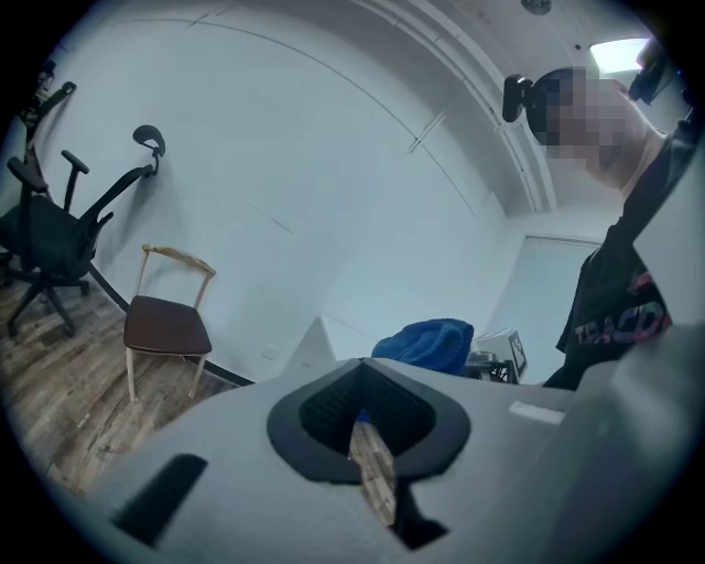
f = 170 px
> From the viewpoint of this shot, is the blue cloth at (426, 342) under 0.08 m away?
no
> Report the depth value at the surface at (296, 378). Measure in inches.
3.2 in
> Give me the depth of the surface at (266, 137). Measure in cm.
69.2 cm
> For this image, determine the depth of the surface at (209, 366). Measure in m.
0.821 m
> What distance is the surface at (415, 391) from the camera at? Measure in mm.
68 mm
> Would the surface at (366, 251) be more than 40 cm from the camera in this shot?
yes
